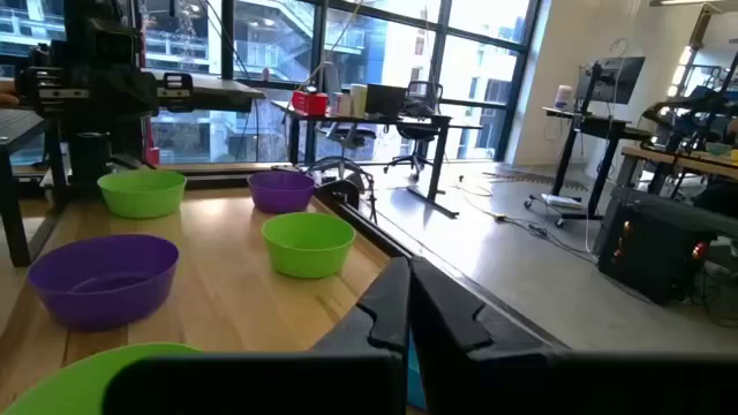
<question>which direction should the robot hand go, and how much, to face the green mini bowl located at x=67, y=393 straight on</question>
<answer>Left: 20.0 centimeters, down: 13.1 centimeters</answer>
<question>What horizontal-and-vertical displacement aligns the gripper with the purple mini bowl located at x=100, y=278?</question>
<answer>Left: 30.0 centimeters, down: 15.0 centimeters</answer>
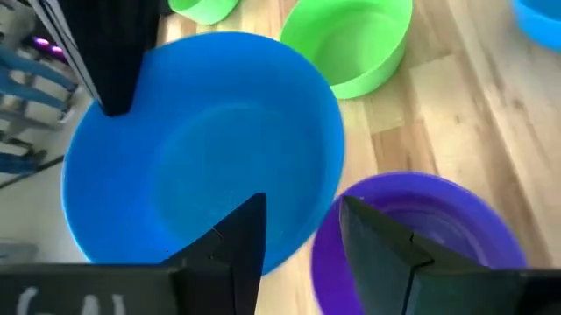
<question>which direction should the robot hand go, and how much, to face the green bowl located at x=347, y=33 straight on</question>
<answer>Right: 5.5 centimeters, up: 7.8 centimeters</answer>
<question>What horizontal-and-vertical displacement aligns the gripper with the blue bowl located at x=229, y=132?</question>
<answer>Left: 3.9 centimeters, up: 1.6 centimeters</answer>
